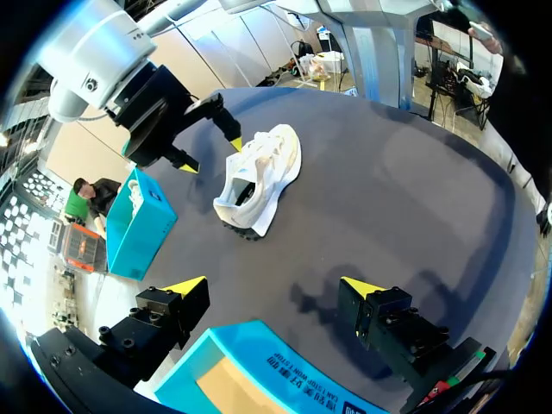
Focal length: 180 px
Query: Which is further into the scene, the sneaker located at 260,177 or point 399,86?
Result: Point 399,86.
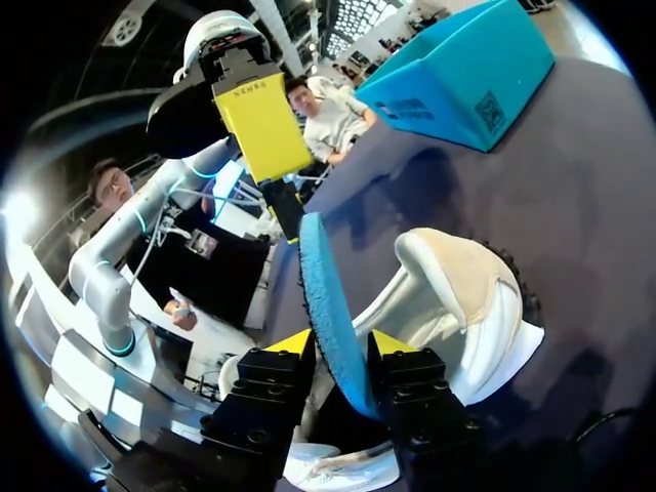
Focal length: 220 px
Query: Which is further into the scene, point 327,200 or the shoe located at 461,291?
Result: Point 327,200.
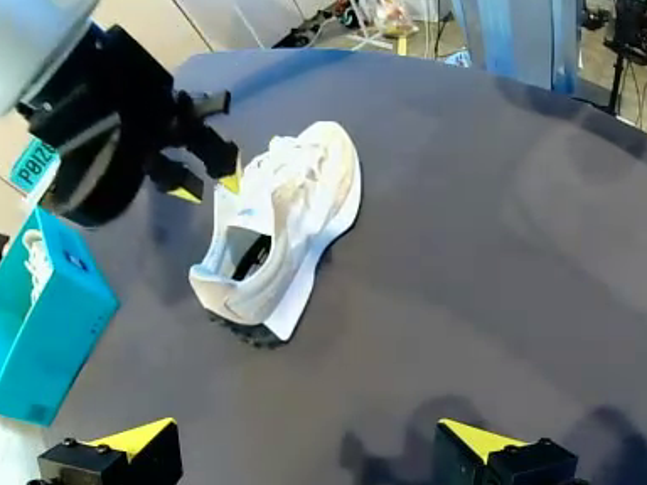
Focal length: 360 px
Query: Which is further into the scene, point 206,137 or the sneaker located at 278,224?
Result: The sneaker located at 278,224.
